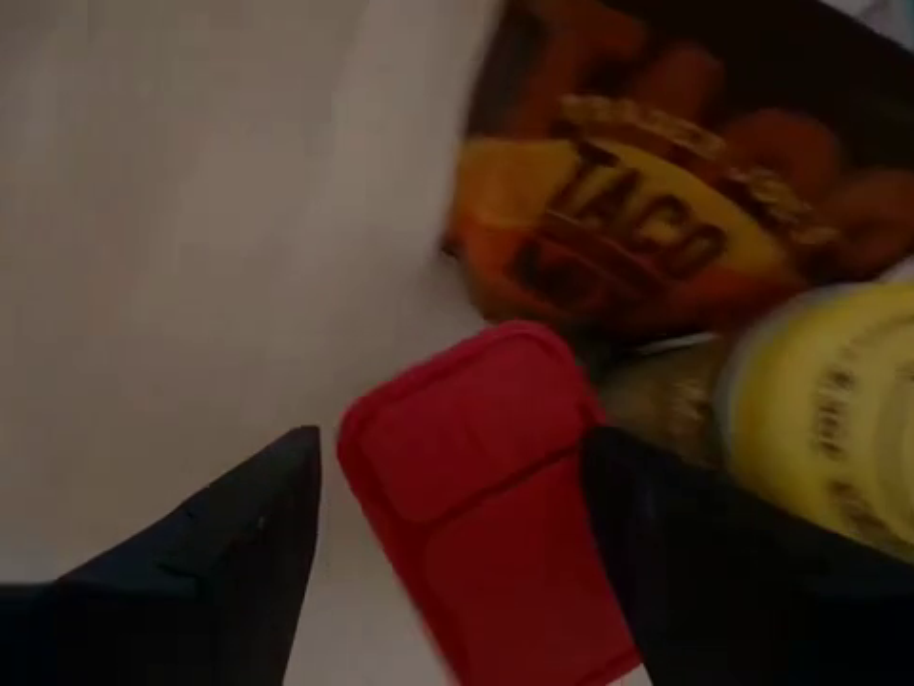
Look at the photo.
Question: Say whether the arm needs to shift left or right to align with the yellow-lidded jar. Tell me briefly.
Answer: Looks like right.

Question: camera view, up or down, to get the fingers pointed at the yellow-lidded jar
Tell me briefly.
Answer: Should be up.

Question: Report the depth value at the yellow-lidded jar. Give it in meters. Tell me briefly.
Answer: About 0.084 meters from the camera.

